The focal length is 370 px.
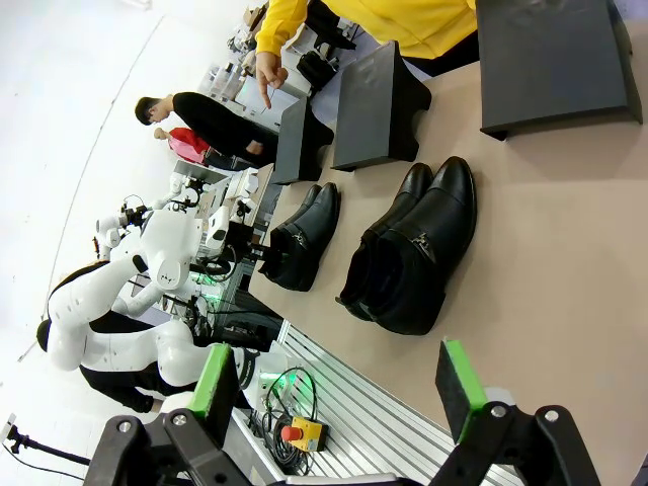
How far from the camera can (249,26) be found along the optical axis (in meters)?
3.53

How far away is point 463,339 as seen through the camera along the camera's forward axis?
439 mm

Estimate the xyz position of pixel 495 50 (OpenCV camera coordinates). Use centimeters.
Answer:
(23.0, -26.9, 40.7)

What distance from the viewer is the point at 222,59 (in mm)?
4189

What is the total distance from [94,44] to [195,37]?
4.368ft

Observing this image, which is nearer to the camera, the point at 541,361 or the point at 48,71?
the point at 541,361

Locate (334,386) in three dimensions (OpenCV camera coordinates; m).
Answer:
(0.025, 0.340, 0.878)

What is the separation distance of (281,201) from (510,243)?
893 mm

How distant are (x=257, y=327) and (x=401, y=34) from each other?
1.99 m

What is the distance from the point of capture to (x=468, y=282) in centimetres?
46.2

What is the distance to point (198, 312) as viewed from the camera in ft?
7.27

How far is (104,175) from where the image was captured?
3993mm

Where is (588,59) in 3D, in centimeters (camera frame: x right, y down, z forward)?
(28.7, -20.7, 28.7)

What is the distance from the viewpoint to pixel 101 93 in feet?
12.06

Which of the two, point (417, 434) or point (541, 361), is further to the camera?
point (417, 434)

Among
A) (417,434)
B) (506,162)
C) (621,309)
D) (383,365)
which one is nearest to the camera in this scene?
(621,309)

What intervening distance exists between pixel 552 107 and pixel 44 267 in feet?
17.41

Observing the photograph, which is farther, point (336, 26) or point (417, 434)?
point (336, 26)

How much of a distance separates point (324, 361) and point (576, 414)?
73.9 cm

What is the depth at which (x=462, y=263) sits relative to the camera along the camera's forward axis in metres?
0.48

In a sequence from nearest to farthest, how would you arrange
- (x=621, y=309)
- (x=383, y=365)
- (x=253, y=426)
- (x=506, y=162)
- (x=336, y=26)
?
1. (x=621, y=309)
2. (x=506, y=162)
3. (x=383, y=365)
4. (x=253, y=426)
5. (x=336, y=26)

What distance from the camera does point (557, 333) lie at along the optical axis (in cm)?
32.8

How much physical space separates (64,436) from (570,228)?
182.11 inches
